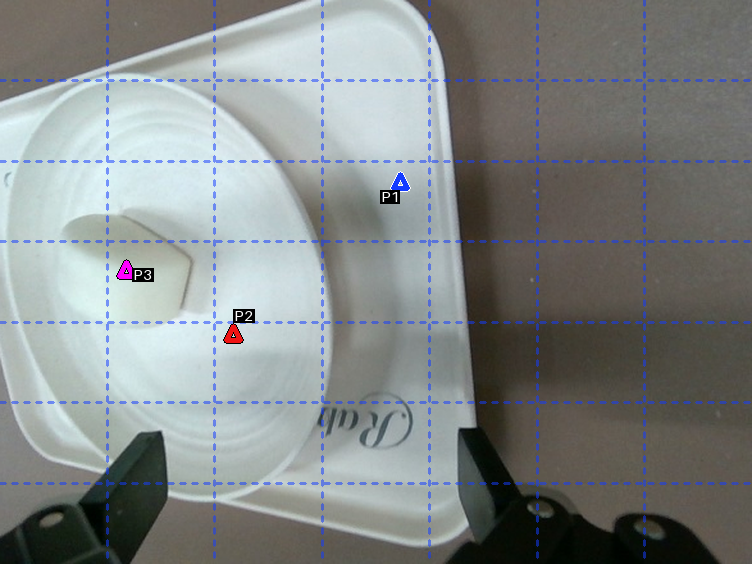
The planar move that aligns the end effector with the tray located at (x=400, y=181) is 3.2cm right and 8.6cm up.
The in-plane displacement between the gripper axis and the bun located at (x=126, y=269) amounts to 8.1cm left and 4.9cm up.
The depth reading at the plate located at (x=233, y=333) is 23.8cm.
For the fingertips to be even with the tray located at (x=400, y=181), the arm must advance 3.5cm.
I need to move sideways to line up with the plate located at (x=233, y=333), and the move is 4.2cm left.
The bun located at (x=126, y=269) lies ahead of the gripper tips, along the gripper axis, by 5.2cm.
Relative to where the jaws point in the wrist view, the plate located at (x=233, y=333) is 1.5cm up.
